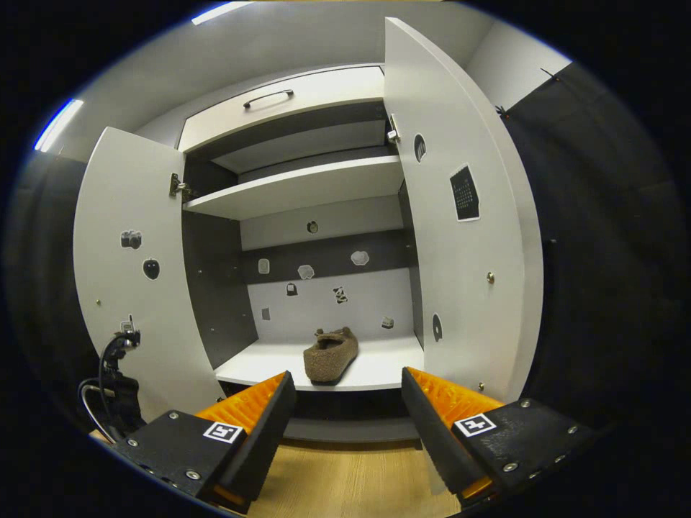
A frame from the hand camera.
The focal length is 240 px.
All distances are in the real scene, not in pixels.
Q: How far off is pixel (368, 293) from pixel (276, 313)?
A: 31.8 cm.
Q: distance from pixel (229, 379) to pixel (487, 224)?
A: 60.6 cm.
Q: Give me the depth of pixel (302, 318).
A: 72.5 cm.
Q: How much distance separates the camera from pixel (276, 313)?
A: 73.0 cm.
